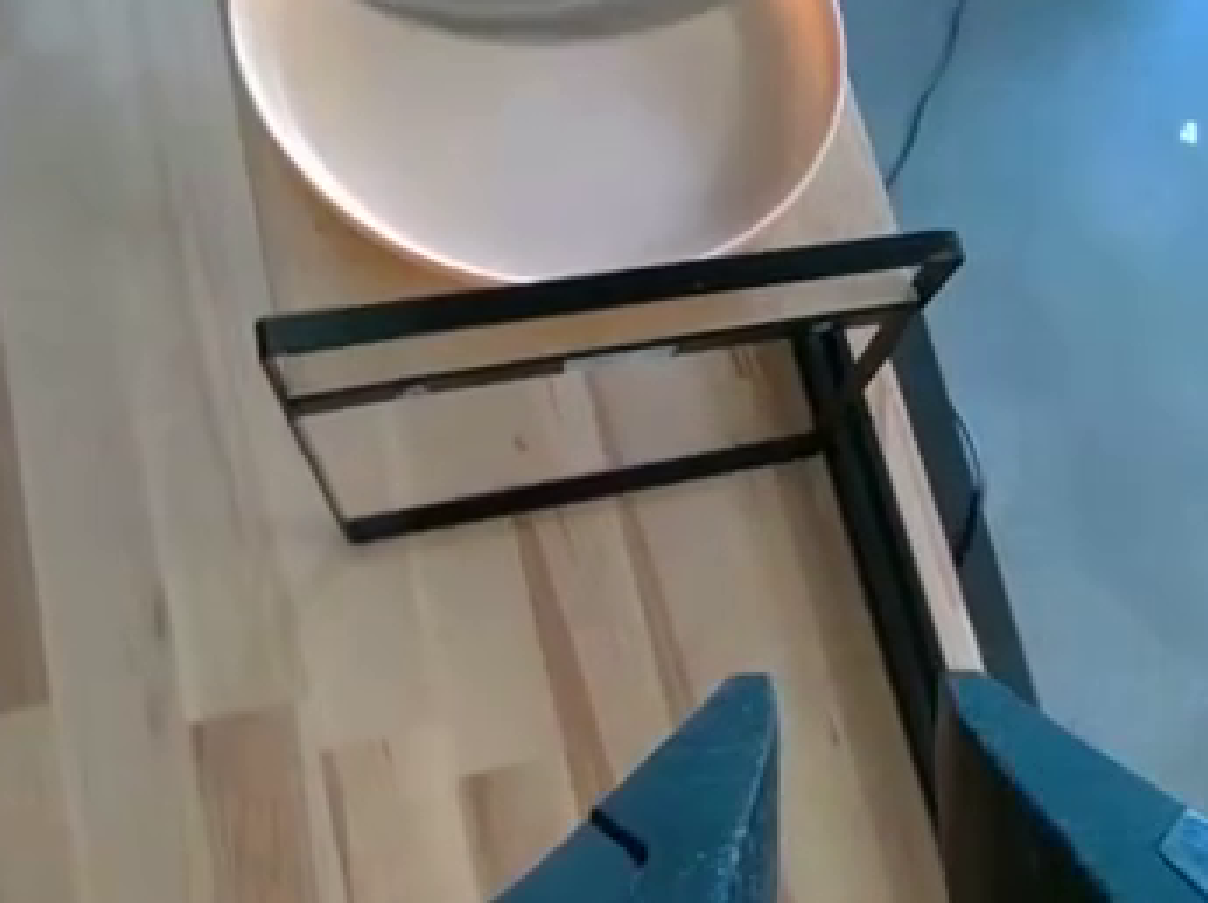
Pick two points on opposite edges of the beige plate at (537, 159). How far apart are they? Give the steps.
True size ≈ 17.3 cm
Edge pixels: (250, 88), (830, 135)
Size in pixels = √((830 - 250)² + (135 - 88)²) = 582 px
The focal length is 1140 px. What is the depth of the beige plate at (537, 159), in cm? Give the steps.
Distance from the camera = focal length · true size / size in pixels = 1140 · 17.3 / 582 = 33.9 cm
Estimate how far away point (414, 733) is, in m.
0.443
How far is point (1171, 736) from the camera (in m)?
1.425
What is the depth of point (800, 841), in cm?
46.6
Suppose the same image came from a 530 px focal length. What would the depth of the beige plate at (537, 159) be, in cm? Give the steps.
Distance from the camera = focal length · true size / size in pixels = 530 · 17.3 / 582 = 15.8 cm
